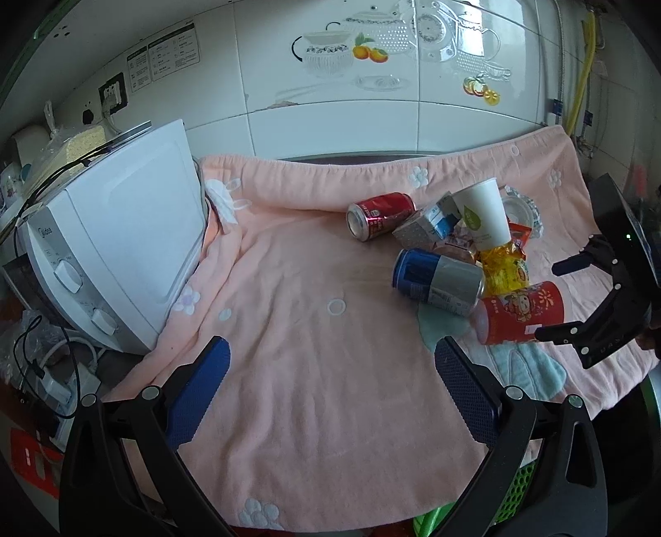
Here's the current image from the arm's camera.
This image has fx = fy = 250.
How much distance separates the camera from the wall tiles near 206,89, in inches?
about 13.8 inches
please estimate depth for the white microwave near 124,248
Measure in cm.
about 22.0 centimeters
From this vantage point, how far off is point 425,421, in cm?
about 20.6 centimeters
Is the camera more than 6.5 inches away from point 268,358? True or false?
true
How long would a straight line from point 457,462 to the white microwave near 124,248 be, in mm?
about 411 millimeters
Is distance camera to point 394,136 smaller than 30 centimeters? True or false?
false
